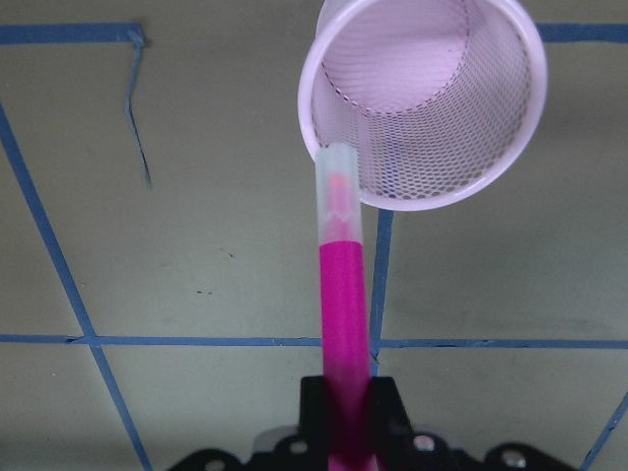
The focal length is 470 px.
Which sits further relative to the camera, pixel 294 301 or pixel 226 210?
pixel 294 301

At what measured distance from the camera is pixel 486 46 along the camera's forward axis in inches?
8.36

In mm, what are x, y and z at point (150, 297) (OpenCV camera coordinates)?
(-128, 49, 368)

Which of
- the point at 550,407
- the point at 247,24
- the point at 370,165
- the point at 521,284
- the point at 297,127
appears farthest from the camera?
the point at 550,407

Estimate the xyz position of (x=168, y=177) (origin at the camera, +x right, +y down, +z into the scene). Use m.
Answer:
(-0.094, -0.038, 0.305)

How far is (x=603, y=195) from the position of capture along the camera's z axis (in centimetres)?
30.5

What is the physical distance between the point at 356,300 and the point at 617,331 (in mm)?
329

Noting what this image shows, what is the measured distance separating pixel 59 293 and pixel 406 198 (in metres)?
0.297

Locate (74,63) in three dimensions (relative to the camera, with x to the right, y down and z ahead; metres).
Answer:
(-0.134, -0.096, 0.264)

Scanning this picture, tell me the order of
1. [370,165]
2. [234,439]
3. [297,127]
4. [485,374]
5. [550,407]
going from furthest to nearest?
[234,439]
[550,407]
[485,374]
[297,127]
[370,165]

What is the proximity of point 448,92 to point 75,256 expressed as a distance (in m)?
0.279

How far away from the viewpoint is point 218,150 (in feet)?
0.962

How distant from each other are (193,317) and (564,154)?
29.0 centimetres

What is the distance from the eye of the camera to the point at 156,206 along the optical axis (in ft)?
1.045

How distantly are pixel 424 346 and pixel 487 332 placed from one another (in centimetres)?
5.2

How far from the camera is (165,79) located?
0.879ft

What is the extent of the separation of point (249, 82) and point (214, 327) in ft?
0.674

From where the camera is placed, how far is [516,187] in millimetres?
303

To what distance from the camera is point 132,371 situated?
1.382ft

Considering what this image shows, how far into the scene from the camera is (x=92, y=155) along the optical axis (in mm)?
297

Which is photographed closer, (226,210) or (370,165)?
(370,165)

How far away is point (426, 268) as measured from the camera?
0.345 metres

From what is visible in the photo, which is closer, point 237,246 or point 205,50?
point 205,50
